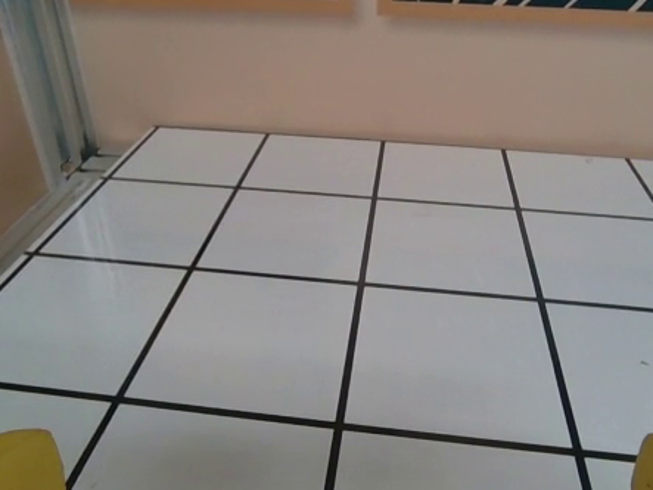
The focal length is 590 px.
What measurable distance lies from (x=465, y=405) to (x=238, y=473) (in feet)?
0.335

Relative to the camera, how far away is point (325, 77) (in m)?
0.476

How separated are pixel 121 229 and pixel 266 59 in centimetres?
18.9

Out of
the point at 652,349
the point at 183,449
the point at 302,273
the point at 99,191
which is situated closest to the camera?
the point at 183,449

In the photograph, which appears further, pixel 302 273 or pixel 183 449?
pixel 302 273

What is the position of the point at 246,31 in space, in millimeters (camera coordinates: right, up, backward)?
(-63, 169, -465)

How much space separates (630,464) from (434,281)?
5.38 inches

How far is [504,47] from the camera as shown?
0.445 metres

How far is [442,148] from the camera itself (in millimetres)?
483

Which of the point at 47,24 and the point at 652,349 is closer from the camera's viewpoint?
the point at 652,349

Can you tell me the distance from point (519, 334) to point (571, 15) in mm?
265

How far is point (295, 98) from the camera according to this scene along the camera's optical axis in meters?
0.489

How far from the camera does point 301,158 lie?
46.7cm

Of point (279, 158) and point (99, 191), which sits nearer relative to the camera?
point (99, 191)

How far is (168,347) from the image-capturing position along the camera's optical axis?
28.7cm

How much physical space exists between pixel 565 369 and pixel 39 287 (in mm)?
282

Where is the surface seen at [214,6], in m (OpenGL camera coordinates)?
(-0.088, 0.186, -0.458)

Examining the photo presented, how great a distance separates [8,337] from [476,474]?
9.17 inches

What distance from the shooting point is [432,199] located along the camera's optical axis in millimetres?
412

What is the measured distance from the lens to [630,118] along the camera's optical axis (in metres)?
0.461

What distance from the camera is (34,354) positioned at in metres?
0.283

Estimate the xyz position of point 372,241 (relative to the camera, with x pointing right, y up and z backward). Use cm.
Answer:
(2.9, 0.2, -36.8)

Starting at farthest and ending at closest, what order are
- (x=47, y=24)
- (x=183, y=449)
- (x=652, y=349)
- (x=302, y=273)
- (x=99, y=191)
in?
(x=47, y=24) > (x=99, y=191) > (x=302, y=273) > (x=652, y=349) > (x=183, y=449)
